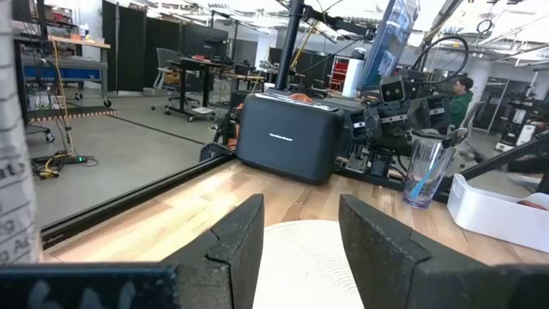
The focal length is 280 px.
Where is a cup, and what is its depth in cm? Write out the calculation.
Position in the image: (431, 157)
Edge pixels: (410, 204), (437, 141)
Size in pixels = sqrt((437 - 410)^2 + (204 - 141)^2) = 69 px
True size: about 15.8 cm
Distance from the camera = focal length * true size / size in pixels = 280 * 15.8 / 69 = 64.1 cm
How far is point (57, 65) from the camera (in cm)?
294.5
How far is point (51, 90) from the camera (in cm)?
325.2
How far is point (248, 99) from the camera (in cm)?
65.2
